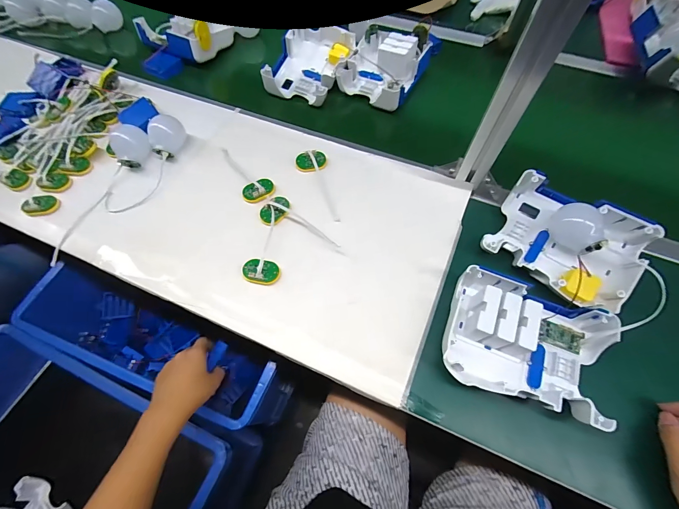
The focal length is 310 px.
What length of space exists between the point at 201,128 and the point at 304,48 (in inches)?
11.83

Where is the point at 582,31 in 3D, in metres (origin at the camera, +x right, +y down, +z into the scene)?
(0.664, -0.611, 0.843)

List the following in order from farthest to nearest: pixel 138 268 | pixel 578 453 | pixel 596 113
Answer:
pixel 596 113 → pixel 138 268 → pixel 578 453

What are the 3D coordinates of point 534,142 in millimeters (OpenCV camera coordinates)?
(573, -328, 905)

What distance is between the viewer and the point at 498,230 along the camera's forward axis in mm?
471

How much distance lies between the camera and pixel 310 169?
0.539 m

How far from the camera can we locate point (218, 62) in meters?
0.722

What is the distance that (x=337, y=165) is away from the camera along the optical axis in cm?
54.4

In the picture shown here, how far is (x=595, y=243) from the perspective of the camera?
0.396 metres

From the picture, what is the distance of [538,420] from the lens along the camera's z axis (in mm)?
368

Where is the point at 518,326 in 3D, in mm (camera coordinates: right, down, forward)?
(206, 82, 355)

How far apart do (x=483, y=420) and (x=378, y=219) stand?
1.024ft

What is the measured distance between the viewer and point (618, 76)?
2.247ft

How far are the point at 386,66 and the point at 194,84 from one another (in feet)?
1.398

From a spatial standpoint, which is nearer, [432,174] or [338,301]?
[338,301]

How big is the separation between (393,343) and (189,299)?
0.294 meters

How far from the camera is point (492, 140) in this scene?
0.419 m

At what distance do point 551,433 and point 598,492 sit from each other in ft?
0.220

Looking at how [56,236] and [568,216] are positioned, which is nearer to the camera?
[568,216]

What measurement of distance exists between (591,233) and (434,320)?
233 mm

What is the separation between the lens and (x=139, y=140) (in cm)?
54.0

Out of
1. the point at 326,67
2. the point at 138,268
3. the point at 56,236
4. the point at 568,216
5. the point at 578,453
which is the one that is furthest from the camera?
the point at 326,67

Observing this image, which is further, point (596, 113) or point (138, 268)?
point (596, 113)
